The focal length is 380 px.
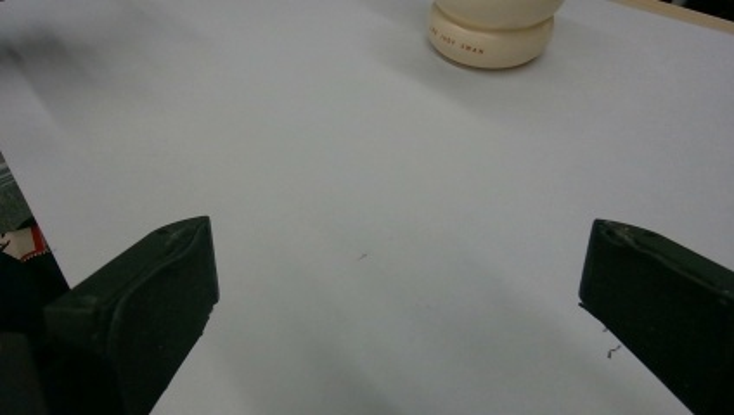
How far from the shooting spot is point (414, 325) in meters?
0.17

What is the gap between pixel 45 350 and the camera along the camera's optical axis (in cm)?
5.2

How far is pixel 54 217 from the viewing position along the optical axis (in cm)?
21.8

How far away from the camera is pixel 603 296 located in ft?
0.27

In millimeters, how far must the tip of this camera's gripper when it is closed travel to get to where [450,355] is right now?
85

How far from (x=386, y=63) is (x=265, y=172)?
0.15 metres

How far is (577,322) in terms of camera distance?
6.86 inches

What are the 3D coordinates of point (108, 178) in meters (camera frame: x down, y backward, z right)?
(-0.018, -0.236, -0.163)

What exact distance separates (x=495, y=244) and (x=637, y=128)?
148mm

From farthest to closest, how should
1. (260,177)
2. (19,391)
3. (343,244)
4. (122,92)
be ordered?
1. (122,92)
2. (260,177)
3. (343,244)
4. (19,391)

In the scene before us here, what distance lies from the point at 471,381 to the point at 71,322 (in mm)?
149

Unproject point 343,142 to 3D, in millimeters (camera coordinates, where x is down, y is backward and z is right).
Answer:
(-43, -253, -15)

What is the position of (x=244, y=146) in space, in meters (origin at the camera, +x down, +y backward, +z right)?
(-0.041, -0.253, -0.082)

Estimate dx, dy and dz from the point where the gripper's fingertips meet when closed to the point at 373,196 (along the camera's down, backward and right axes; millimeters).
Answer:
(-13, -111, -5)

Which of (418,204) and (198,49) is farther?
(198,49)

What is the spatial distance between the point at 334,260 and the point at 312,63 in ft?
0.63

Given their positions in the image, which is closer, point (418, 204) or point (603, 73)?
point (418, 204)

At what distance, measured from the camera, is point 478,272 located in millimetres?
191

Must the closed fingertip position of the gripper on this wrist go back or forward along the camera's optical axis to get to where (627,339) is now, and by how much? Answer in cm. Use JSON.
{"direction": "back", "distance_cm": 3.4}

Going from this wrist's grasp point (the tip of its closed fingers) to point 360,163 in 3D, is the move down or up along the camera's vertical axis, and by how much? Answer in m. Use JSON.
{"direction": "up", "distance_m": 0.034}

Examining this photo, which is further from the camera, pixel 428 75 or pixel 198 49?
pixel 198 49

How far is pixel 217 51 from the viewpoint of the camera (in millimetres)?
330

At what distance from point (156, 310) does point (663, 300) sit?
0.299ft

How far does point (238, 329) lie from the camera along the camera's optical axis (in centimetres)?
17.5

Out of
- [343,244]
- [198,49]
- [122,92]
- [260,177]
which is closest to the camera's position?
[343,244]

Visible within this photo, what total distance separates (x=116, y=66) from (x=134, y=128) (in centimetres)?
9.3

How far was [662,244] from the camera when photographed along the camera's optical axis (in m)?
0.07
